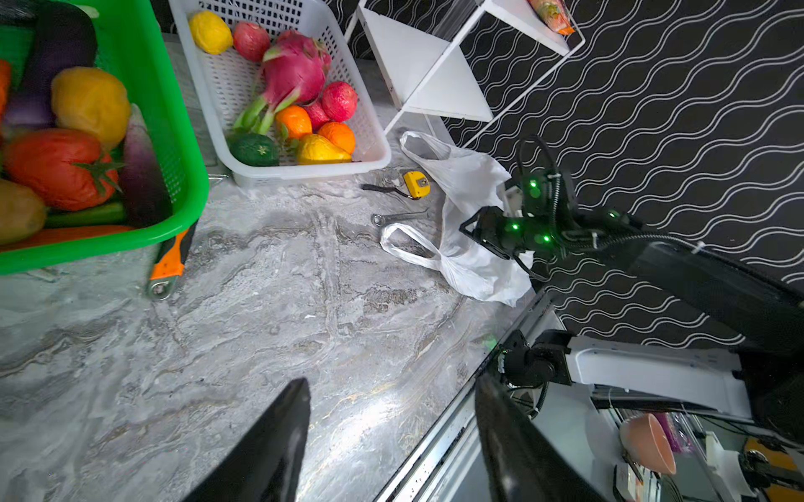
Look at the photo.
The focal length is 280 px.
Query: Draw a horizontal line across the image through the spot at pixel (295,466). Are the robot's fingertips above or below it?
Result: Above.
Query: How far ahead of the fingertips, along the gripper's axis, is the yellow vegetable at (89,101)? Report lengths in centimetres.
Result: 26.5cm.
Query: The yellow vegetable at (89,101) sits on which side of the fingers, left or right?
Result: Left.
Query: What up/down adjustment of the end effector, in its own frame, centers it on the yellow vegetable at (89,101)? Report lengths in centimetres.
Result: 7.2cm up.
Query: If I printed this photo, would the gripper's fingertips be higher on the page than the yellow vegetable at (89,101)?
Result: No.
